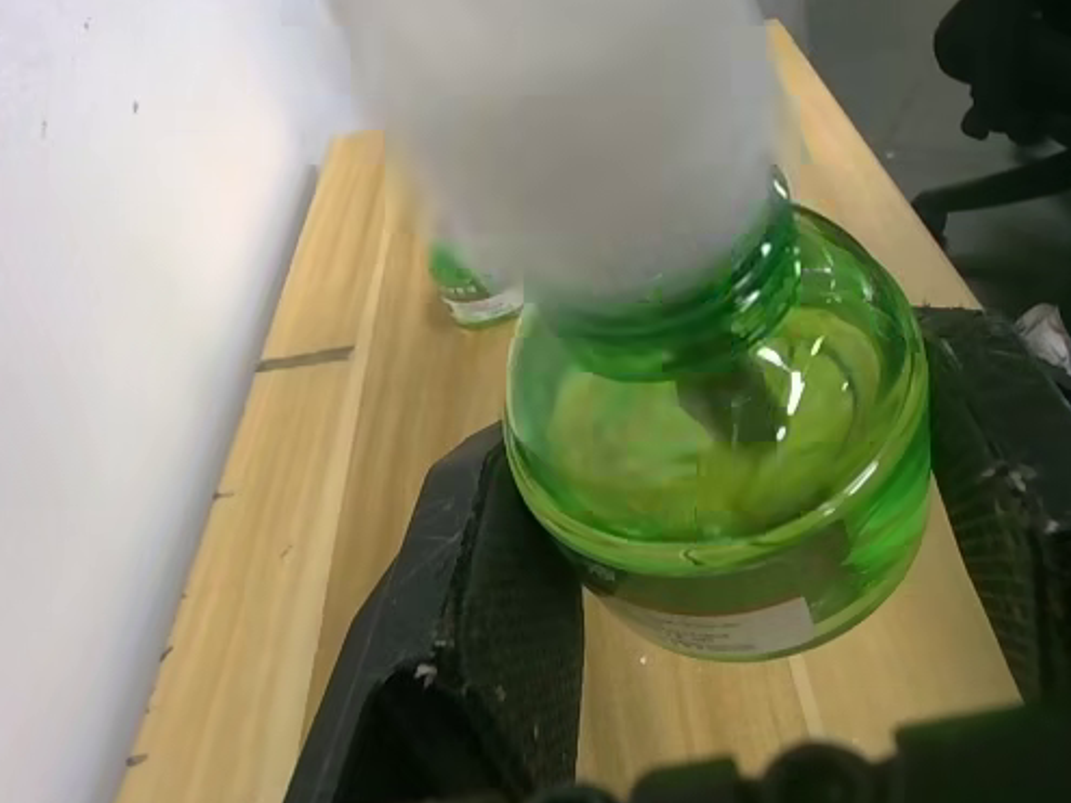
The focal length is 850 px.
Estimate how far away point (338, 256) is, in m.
0.423
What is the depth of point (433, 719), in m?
0.065
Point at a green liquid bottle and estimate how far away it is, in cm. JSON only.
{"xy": [799, 371], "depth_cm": 7.5}
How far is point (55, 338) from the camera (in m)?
0.293
